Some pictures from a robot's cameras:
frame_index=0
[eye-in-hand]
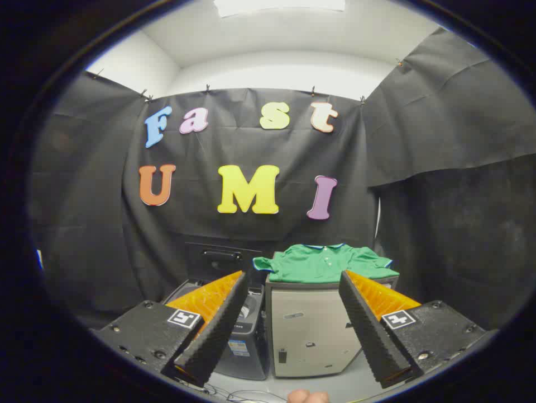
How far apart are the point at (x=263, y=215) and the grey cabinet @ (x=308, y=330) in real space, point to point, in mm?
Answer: approx 765mm
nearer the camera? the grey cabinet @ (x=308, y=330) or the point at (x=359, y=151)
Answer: The grey cabinet @ (x=308, y=330) is closer.
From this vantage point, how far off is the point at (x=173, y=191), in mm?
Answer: Close to 1077mm.
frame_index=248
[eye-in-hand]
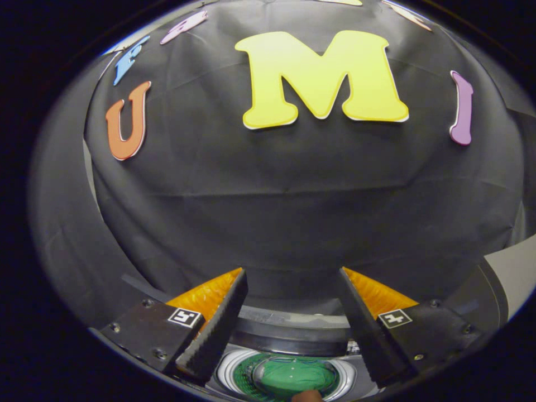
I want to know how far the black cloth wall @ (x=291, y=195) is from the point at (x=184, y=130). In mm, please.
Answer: Somewhere around 333mm.
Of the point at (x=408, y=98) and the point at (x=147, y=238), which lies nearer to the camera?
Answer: The point at (x=408, y=98) is closer.
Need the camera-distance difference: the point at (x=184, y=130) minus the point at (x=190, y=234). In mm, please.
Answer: -153mm, approximately.
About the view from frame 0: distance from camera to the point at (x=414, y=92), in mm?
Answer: I'd estimate 485mm.
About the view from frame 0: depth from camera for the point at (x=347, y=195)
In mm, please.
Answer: That's 1034mm.
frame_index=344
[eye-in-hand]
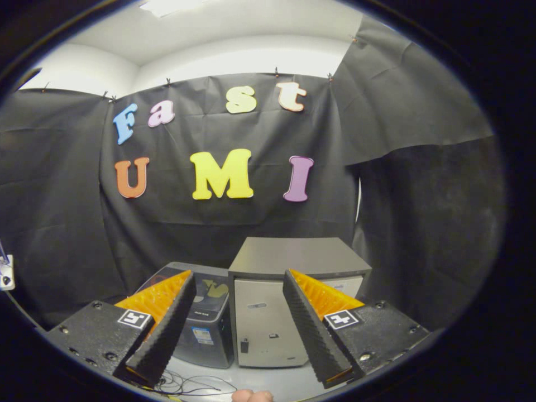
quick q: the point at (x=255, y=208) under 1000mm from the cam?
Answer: yes
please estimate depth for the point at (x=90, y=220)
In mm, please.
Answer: I'd estimate 435mm.
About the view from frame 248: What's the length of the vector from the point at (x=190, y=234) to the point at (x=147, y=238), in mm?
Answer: Roughly 310mm.
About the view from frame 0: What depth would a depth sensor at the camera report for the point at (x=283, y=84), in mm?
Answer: Depth: 1071mm.
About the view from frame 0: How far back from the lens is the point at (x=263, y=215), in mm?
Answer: Estimated at 1063mm.
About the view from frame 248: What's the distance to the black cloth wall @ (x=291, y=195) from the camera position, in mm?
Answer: It's roughly 408mm from the lens.
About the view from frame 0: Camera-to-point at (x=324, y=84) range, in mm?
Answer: About 1070mm from the camera.
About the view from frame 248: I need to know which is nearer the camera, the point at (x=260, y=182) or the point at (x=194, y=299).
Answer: The point at (x=194, y=299) is closer.
